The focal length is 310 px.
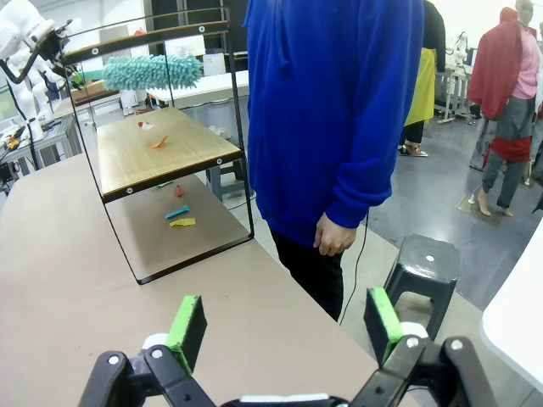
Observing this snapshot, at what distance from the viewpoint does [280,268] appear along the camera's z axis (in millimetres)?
458

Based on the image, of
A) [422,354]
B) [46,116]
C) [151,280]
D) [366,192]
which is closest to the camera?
[422,354]

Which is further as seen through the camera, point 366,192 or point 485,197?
point 485,197

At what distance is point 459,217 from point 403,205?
0.439 meters

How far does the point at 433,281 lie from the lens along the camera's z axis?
3.221 feet

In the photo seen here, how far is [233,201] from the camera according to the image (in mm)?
2315

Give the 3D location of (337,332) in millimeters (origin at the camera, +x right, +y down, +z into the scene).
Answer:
(82, 152, 356)

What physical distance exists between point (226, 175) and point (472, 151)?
2740mm

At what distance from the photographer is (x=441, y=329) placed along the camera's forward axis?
3.887 feet

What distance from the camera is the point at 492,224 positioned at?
1.802 meters

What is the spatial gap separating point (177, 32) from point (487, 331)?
0.546m

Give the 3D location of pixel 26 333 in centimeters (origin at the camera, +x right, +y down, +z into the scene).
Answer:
(-38.8, 19.4, 34.0)

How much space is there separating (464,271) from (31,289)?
188.9cm

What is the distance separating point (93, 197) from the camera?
679 millimetres

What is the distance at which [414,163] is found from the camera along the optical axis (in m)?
2.701

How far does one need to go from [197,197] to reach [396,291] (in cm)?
84.1

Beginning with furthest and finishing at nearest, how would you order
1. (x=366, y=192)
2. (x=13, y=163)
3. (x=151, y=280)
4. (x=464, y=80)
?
(x=464, y=80)
(x=13, y=163)
(x=366, y=192)
(x=151, y=280)

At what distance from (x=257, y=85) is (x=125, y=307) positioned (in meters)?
0.465

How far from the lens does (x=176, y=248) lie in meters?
0.509

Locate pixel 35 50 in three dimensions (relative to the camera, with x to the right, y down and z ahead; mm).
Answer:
(-625, -425, 543)

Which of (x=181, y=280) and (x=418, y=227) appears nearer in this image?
(x=181, y=280)

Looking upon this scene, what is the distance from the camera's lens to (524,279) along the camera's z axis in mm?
374
